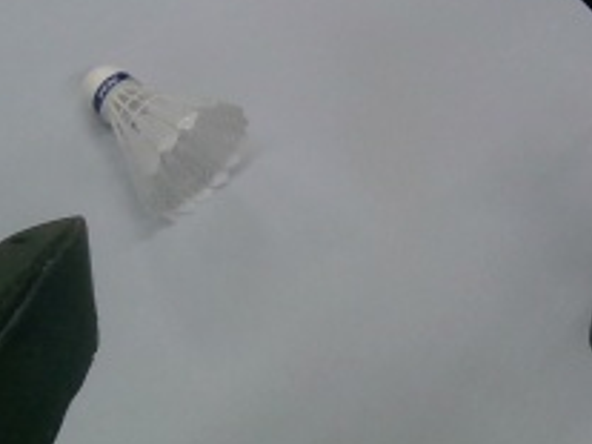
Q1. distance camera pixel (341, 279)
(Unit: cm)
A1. ~31.9 centimetres

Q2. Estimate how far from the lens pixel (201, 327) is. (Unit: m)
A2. ~0.285 metres

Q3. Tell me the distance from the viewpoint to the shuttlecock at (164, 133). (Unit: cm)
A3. ~25.9 centimetres

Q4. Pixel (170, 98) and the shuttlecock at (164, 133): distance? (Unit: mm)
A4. ~23 millimetres

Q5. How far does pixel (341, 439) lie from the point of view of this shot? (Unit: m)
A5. ~0.286 metres

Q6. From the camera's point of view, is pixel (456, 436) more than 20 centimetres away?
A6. yes

